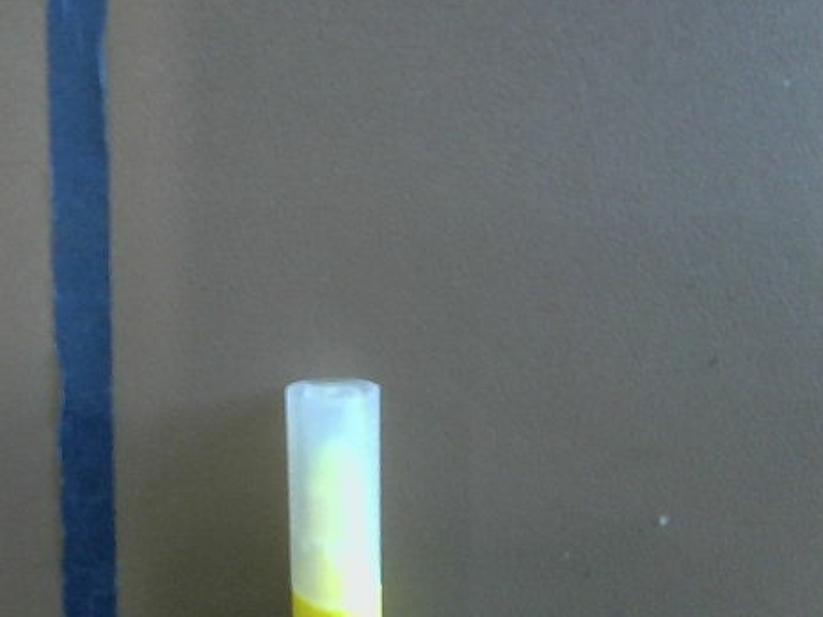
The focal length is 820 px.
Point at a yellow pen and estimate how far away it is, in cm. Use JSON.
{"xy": [335, 564], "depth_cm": 13.8}
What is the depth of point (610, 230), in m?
0.140
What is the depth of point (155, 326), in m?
0.144
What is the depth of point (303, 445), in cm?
13.7
